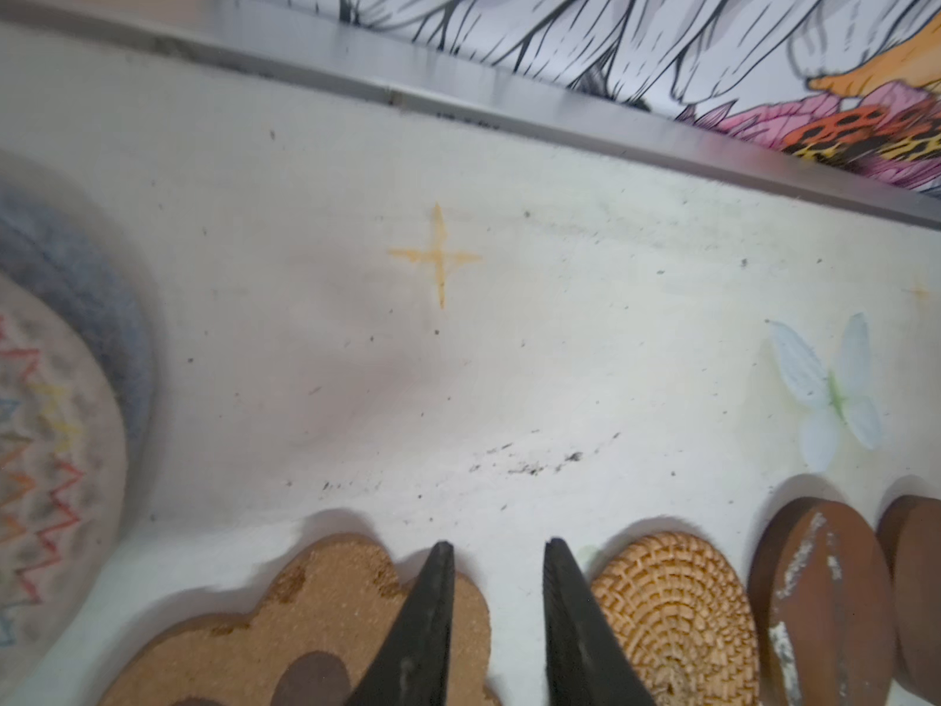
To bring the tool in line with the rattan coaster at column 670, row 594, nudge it right.
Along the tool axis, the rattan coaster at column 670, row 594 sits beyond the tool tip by 4.1 centimetres.
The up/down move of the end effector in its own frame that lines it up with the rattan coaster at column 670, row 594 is 7.5 centimetres down.
